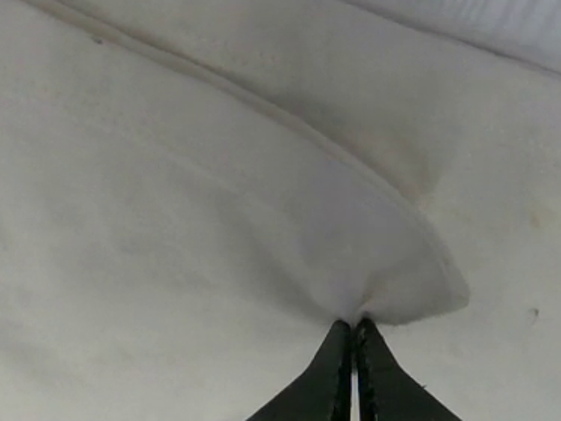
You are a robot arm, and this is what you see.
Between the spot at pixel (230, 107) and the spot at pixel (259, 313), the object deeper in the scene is the spot at pixel (259, 313).
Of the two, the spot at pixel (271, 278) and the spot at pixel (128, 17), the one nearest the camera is the spot at pixel (128, 17).
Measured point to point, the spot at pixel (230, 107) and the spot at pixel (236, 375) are 0.09 metres apart.
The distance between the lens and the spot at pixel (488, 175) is 0.13 metres.
